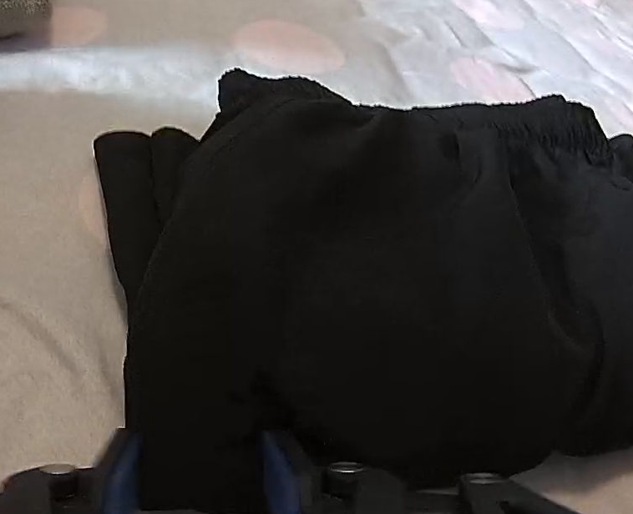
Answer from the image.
camera to point x=137, y=137 distance pls
Use a full sentence.
=> The z-distance from the camera to point x=137, y=137 is 0.255 m.
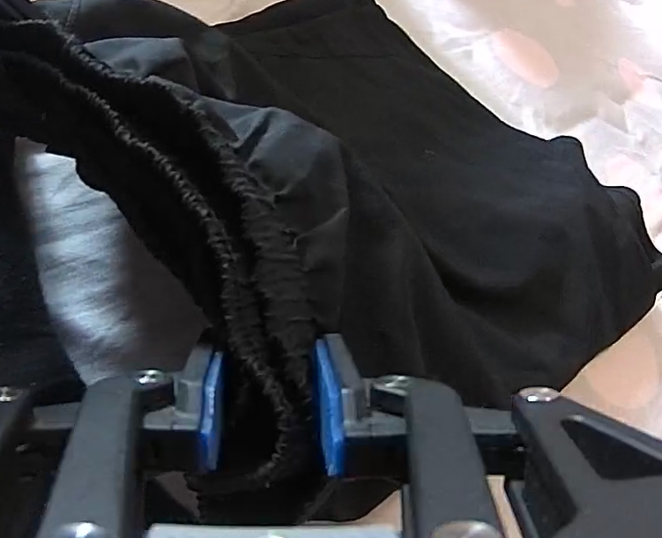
camera to the black garment located at x=463, y=146 distance pls
Use a full sentence.
=> The z-distance from the camera to the black garment located at x=463, y=146 is 0.387 m.
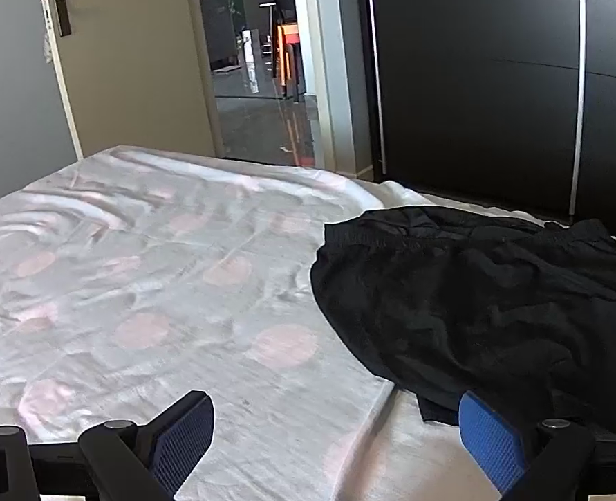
camera to the bed located at x=72, y=299 distance pls
Use a full sentence.
=> The z-distance from the camera to the bed located at x=72, y=299 is 0.670 m.
